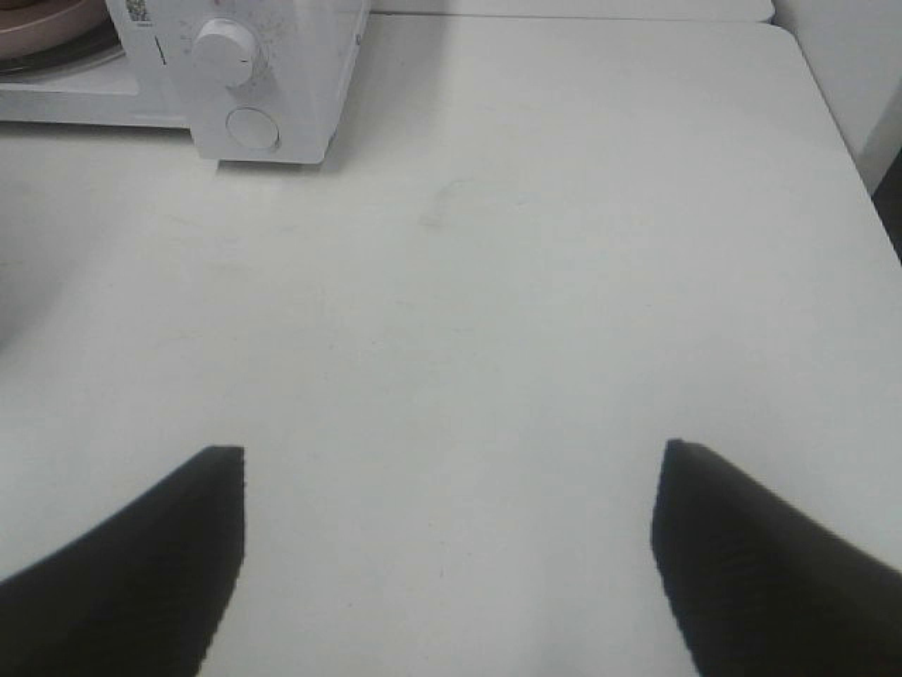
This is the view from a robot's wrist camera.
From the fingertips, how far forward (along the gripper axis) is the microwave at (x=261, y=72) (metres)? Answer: 0.390m.
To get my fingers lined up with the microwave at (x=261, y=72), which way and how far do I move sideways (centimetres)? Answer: 11.6cm to the left.
